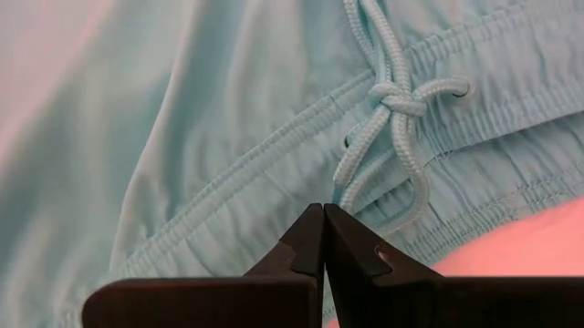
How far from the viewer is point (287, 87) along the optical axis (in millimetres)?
124

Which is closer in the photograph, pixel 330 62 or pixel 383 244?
pixel 383 244

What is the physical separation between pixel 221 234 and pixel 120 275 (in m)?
0.050

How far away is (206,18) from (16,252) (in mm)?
140

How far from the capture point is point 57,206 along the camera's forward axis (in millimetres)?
139

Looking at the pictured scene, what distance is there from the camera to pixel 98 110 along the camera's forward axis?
0.136 m

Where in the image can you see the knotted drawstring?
[392, 100]

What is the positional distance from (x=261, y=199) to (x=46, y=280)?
111 millimetres

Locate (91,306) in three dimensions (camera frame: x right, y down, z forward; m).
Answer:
(-0.025, 0.017, 0.036)

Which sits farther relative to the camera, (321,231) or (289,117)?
(289,117)

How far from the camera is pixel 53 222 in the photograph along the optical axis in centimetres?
13.9

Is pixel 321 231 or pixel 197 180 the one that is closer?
pixel 321 231

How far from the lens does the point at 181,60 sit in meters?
0.129

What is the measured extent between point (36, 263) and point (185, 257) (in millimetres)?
78

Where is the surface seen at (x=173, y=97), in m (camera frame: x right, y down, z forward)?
(-0.053, -0.031, 0.129)

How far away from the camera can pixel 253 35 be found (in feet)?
0.415

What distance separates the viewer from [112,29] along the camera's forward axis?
0.449 ft

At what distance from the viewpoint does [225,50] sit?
13.0cm
